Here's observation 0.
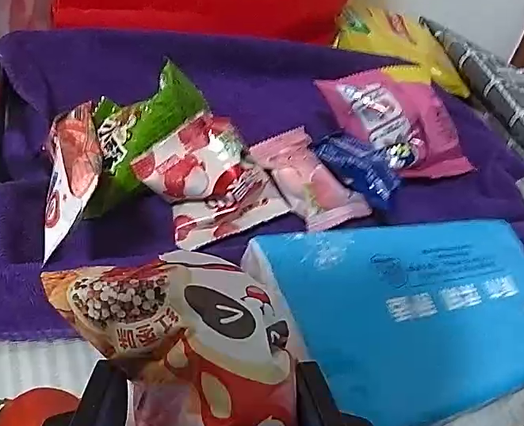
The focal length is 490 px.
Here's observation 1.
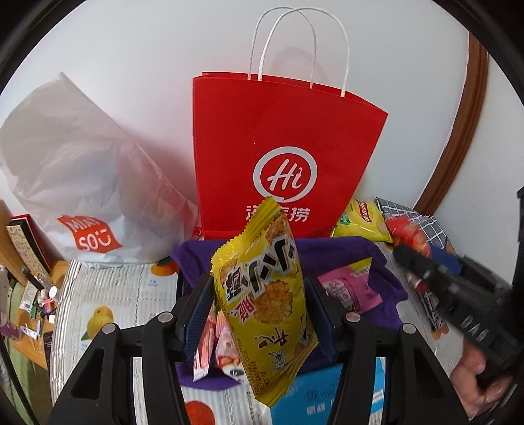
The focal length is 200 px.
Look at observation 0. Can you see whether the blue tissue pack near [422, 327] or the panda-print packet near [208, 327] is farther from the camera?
The blue tissue pack is the farther one.
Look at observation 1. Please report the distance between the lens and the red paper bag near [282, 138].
The red paper bag near [282, 138] sits about 0.209 m away.
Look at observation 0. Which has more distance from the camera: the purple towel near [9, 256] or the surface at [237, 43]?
The surface at [237, 43] is more distant.
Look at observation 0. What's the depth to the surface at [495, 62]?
The surface at [495, 62] sits about 0.577 m away.
